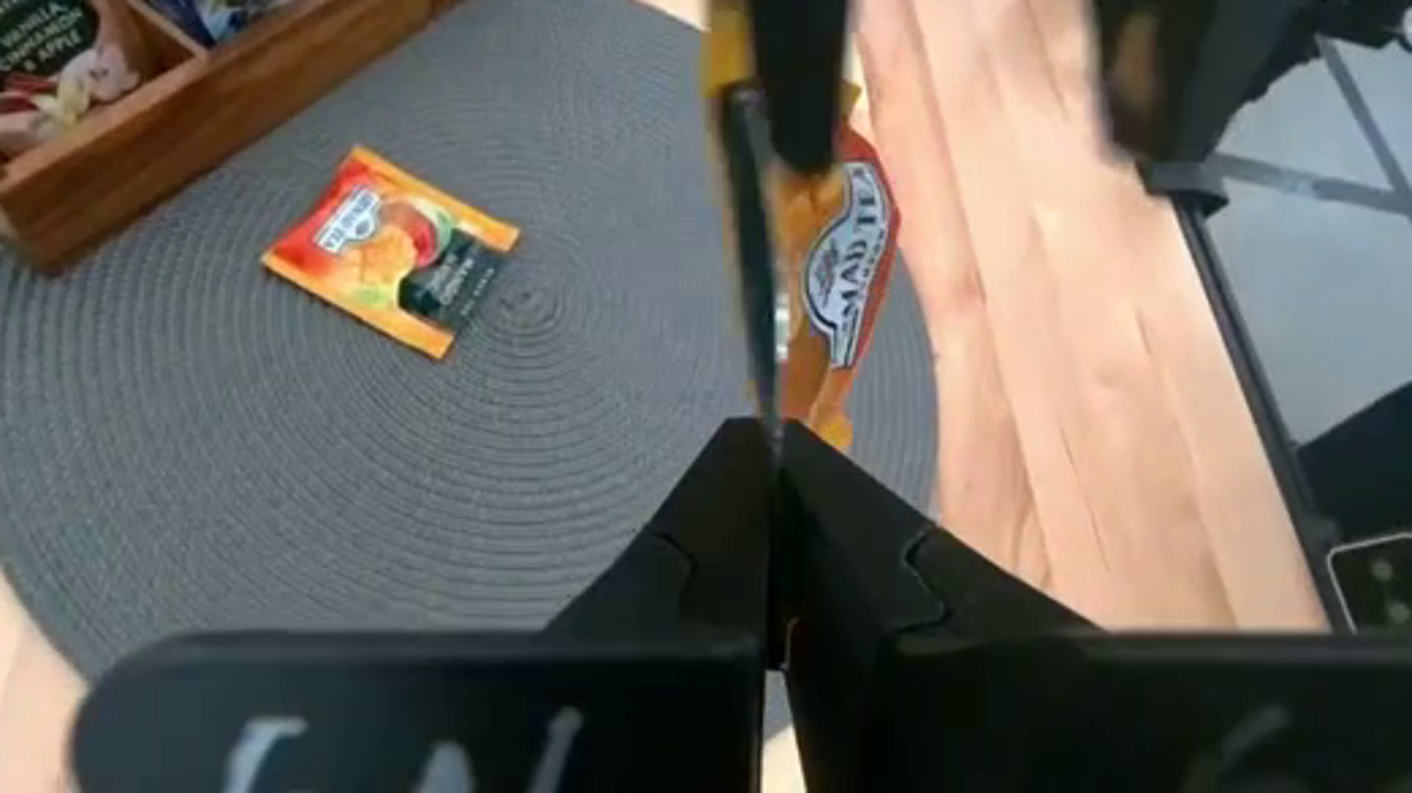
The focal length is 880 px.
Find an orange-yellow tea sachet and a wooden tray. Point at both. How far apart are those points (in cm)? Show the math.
Orange-yellow tea sachet: at (397, 251), depth ≈ 34.3 cm
Wooden tray: at (55, 196), depth ≈ 28.3 cm
Offset across the image ≈ 9.3 cm
Depth offset = 34.3 − 28.3 = 6.0 cm
Distance = √(offset across the image² + depth offset²) = √(9.3² + 6.0²) = 11.1 cm
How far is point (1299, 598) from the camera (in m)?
0.402
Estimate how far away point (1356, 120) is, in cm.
218.9
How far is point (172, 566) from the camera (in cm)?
27.3
